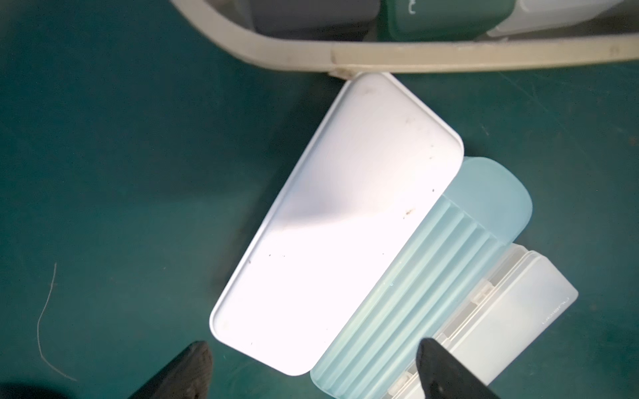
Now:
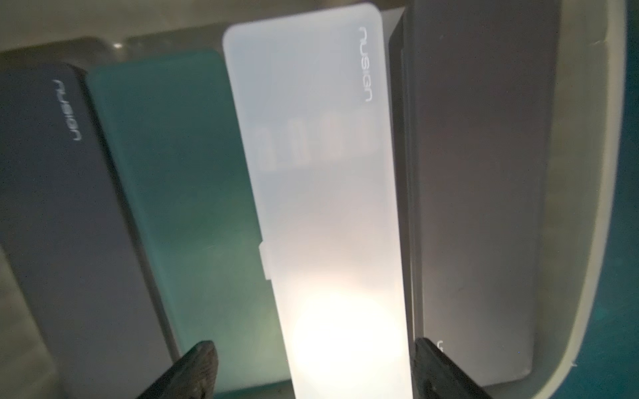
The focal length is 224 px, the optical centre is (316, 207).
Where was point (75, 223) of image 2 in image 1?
out of view
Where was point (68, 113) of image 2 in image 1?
out of view
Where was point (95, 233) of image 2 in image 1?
out of view
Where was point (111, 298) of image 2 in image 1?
out of view
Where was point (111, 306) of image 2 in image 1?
out of view
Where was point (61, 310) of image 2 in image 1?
out of view
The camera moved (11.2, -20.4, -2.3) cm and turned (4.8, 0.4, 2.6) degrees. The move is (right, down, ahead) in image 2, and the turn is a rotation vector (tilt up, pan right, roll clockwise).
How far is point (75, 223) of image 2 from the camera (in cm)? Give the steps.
In image 1: out of view, so can't triangulate
Depth by eye ~ 11.9 cm
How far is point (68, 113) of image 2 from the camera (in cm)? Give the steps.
In image 1: out of view, so can't triangulate
Depth by eye ~ 11.2 cm
